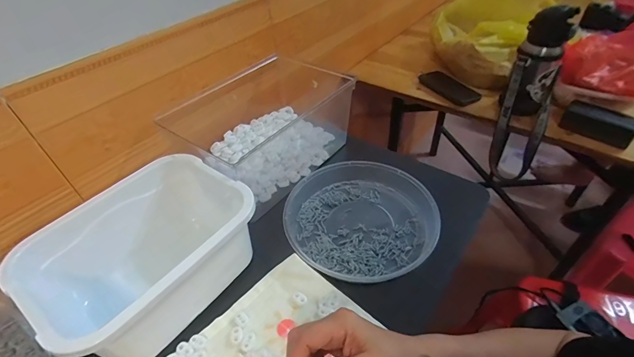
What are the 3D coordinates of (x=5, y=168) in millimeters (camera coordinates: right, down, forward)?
(-393, -13, 440)

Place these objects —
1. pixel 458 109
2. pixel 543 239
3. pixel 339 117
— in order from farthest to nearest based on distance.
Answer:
pixel 543 239 > pixel 458 109 > pixel 339 117

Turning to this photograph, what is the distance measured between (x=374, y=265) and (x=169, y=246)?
325mm

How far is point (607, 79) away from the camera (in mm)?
705

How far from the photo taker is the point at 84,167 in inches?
20.26

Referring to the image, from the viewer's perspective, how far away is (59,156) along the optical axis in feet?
1.586

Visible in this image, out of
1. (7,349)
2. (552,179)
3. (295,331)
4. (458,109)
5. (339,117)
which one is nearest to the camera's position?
(295,331)

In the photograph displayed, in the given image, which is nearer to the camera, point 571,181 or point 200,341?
point 200,341

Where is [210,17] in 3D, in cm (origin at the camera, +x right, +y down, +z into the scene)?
(-18.4, -28.0, 59.3)

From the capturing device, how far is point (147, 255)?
0.524 metres

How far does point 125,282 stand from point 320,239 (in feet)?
0.963

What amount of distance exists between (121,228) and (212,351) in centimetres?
22.2

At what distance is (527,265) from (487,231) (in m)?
0.203

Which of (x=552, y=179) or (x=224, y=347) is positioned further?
(x=552, y=179)

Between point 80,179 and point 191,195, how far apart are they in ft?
0.520

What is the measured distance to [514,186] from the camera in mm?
1520

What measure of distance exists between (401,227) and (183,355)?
349mm

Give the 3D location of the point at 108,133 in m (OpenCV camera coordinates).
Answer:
(-0.316, -0.068, 0.524)

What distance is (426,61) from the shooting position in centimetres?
104.4

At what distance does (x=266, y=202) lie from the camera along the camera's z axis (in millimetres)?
590

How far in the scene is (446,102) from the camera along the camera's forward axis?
2.775ft

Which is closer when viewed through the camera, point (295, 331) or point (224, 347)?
point (295, 331)

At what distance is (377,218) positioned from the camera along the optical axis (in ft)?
1.810
